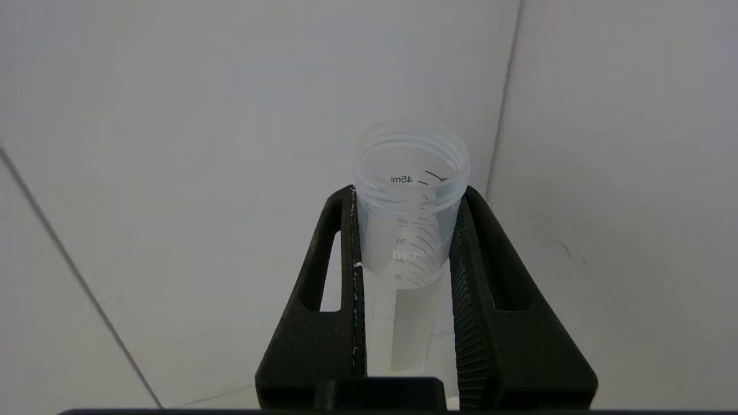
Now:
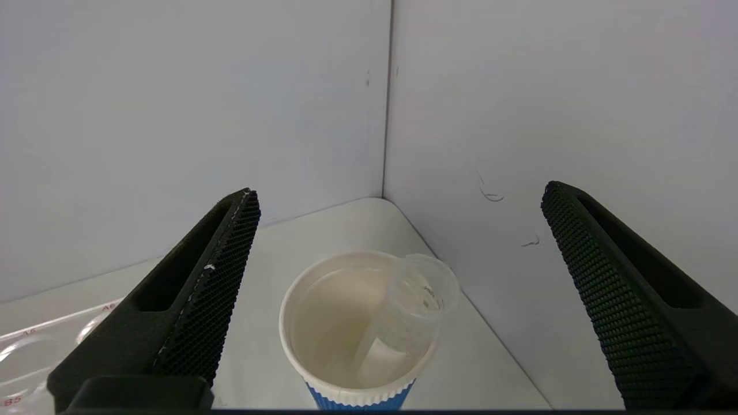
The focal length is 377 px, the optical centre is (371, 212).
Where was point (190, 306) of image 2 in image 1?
on the gripper
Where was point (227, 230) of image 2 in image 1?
on the gripper
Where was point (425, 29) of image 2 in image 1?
hidden
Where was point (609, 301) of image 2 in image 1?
on the gripper
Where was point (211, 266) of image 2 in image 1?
on the gripper
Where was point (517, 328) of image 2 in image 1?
out of view
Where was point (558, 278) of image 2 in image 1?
out of view
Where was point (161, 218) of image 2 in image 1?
hidden
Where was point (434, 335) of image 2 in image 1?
out of view
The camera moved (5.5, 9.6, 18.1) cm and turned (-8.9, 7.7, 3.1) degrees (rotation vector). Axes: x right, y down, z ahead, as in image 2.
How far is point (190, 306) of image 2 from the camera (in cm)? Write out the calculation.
In image 1: it moves with the camera, so can't triangulate
Depth ≈ 7.8 cm
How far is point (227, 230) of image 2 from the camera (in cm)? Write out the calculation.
In image 1: it moves with the camera, so can't triangulate
Depth ≈ 10.2 cm
